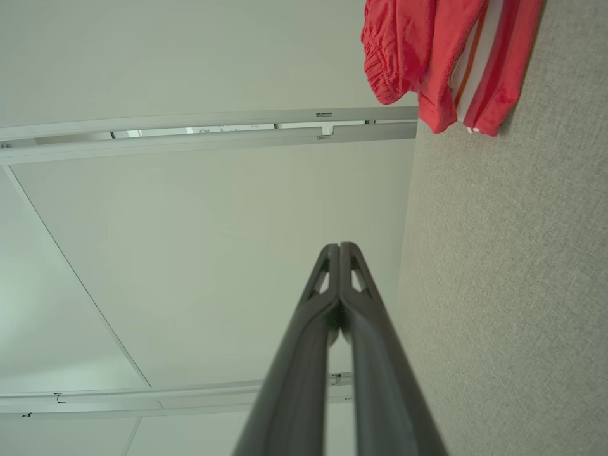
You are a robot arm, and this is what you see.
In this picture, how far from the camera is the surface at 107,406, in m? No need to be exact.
1.32
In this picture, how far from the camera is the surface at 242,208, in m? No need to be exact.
0.84
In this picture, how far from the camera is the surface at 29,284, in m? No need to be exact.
0.98
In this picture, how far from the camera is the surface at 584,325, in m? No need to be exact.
0.15
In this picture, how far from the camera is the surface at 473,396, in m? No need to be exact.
0.27
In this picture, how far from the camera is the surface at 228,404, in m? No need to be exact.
1.27
